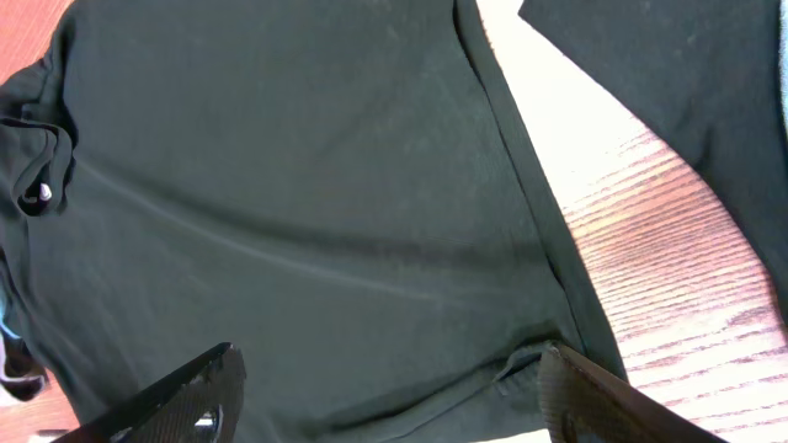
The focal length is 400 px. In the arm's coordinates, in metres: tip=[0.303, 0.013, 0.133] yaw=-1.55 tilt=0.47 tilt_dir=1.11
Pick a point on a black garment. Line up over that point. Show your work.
Black garment: at (299, 211)
Where the gripper would land: (497, 232)
Gap right in the picture ~ -0.137 m
Gap up in the picture ~ 0.001 m
Picture right, in the arm's axes = (cos(yaw), sin(yaw)) = (cos(-1.55), sin(-1.55)) = (0.021, -1.000)
Picture up, in the arm's axes = (-sin(yaw), cos(yaw)) = (1.000, 0.021)
Move = gap right * picture right + gap up * picture up = -0.137 * (0.021, -1.000) + 0.001 * (1.000, 0.021) = (-0.002, 0.137) m
Target = tip + move = (0.303, 0.013) + (-0.002, 0.137) = (0.301, 0.150) m
Length of the move = sqrt((-0.002)**2 + 0.137**2) = 0.137 m
Lined up before the move (within 0.02 m)? 0.137 >= 0.02, so no
